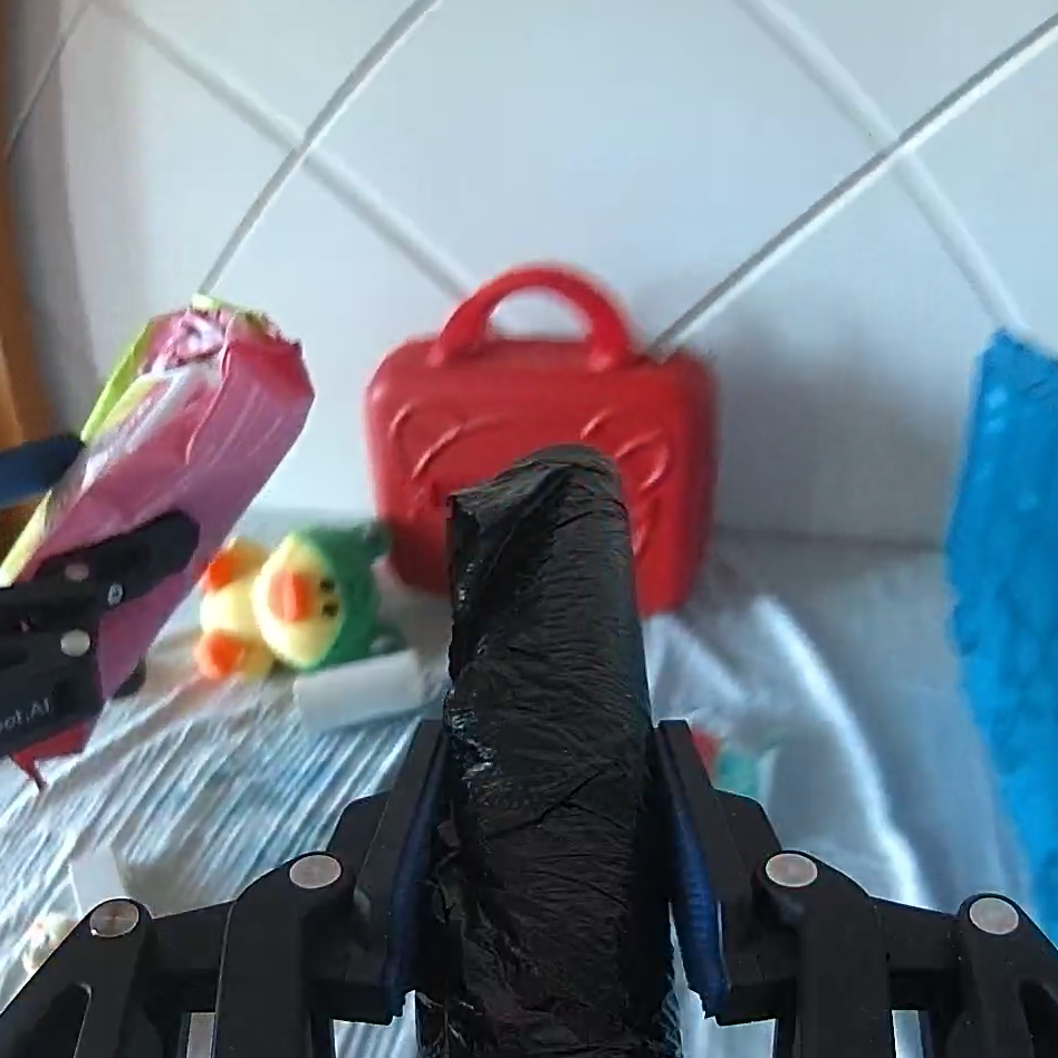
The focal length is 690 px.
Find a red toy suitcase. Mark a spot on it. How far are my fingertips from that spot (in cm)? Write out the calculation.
Where the fingertips would meet: at (558, 749), depth ≈ 12.9 cm
Red toy suitcase: at (458, 403), depth ≈ 53.6 cm
Ahead = object depth − fingertip depth = 53.6 − 12.9 = 40.7 cm
Right of the fingertips ≈ -7.6 cm
Down from the fingertips ≈ -16.1 cm
Straight-line distance = √(ahead² + right² + down²) = √(40.7² + (-7.6)² + (-16.1)²) = 44.4 cm
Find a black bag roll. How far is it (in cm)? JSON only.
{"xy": [545, 948], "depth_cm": 8.0}
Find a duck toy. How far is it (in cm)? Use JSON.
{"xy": [297, 605], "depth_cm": 52.7}
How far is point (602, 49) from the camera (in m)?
0.518
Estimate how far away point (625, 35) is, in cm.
50.6
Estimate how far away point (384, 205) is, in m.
0.625
